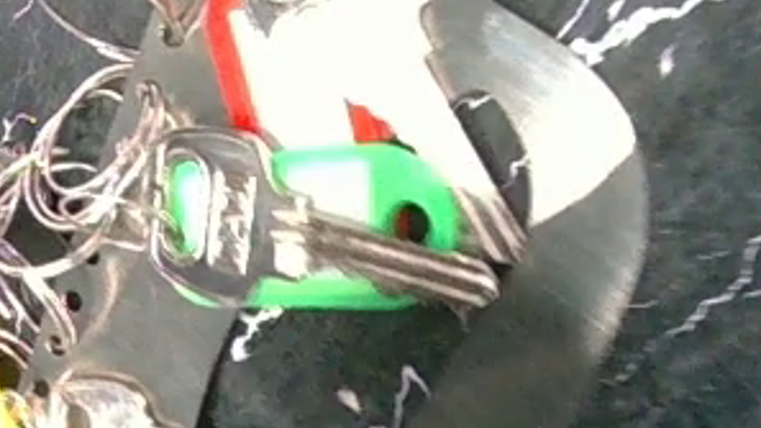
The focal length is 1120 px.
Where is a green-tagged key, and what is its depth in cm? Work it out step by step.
Pixel: (295, 229)
Endpoints: (320, 306), (334, 148)
Apparent span = sqrt((334 - 320)**2 + (306 - 148)**2) = 159 px
True span ~ 2.2 cm
Distance from the camera = focal length * true span / apparent span = 1120 * 2.2 / 159 = 15.5 cm
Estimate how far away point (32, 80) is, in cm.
19.0
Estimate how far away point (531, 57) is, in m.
0.135
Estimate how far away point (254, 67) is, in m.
0.155
